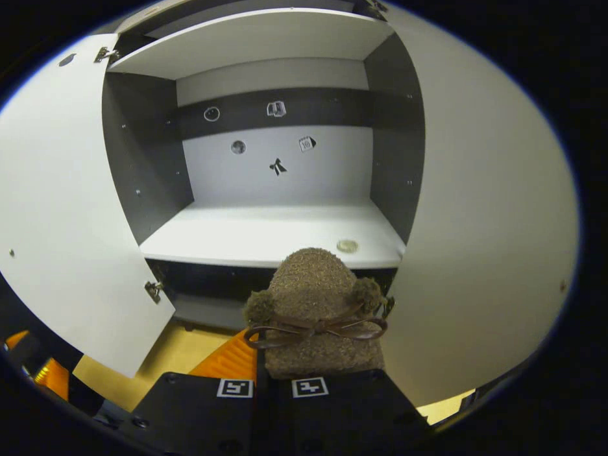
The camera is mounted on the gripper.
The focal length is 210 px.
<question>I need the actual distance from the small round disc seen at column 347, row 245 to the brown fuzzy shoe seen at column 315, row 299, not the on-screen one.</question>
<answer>215 mm</answer>
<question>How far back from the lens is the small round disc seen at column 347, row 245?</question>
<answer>329 mm</answer>
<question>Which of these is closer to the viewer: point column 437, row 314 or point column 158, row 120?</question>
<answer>point column 437, row 314</answer>
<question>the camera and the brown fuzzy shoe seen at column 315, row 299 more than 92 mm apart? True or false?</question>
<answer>true</answer>
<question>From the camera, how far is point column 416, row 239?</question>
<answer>256 mm</answer>
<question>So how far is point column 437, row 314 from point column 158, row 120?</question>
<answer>647 mm</answer>
